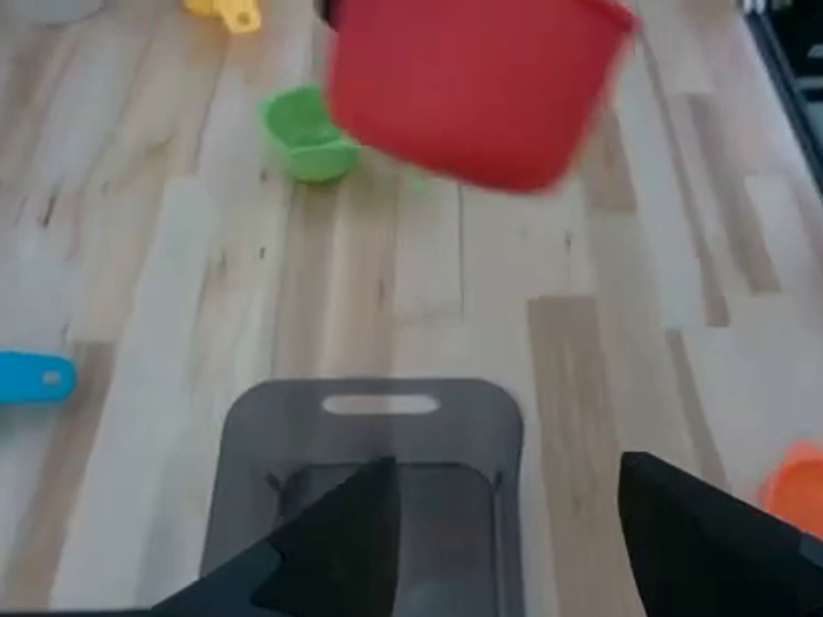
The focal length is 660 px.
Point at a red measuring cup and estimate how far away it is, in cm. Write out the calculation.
Pixel: (466, 77)
Edge pixels: (329, 95), (600, 95)
Size in the image = 600 - 329 = 271 px
True size ~ 7.2 cm
Depth = focal length * true size / size in the image = 660 * 7.2 / 271 = 17.5 cm
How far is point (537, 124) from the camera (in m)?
0.169
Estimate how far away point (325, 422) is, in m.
0.323
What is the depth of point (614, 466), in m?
0.380
